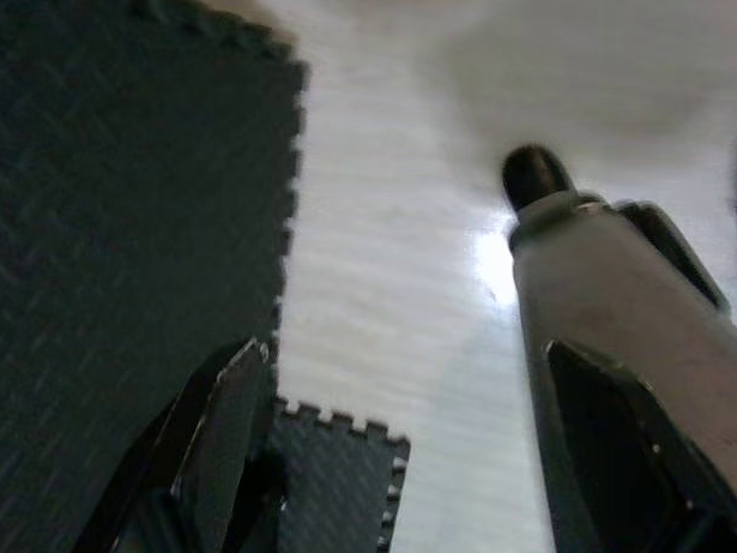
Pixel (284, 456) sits 74.3cm from the camera.
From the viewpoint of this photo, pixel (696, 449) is 7.5cm away.
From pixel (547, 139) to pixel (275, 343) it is 43.9cm.
